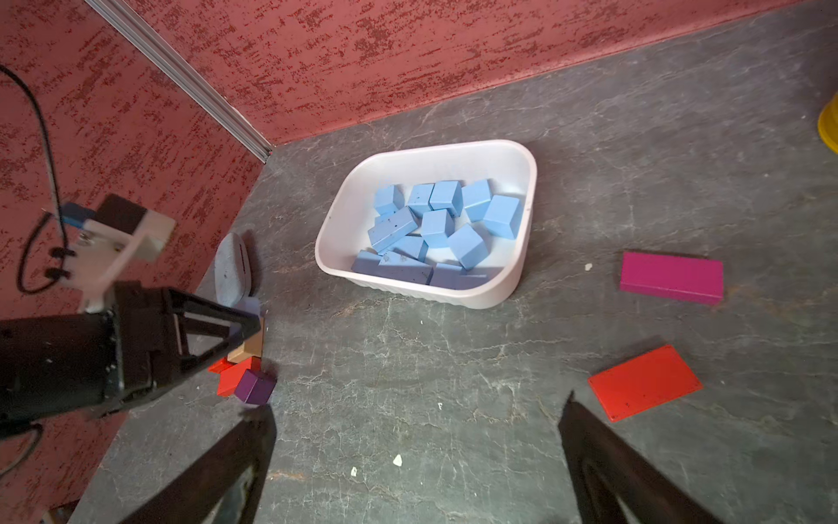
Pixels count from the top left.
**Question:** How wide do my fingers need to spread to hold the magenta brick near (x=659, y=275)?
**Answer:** I'd say 0.031 metres.

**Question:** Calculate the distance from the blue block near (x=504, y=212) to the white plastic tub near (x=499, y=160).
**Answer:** They're about 0.055 metres apart.

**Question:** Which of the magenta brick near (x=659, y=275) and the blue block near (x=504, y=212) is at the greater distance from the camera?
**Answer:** I think the blue block.

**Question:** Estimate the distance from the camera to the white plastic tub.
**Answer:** Somewhere near 0.315 metres.

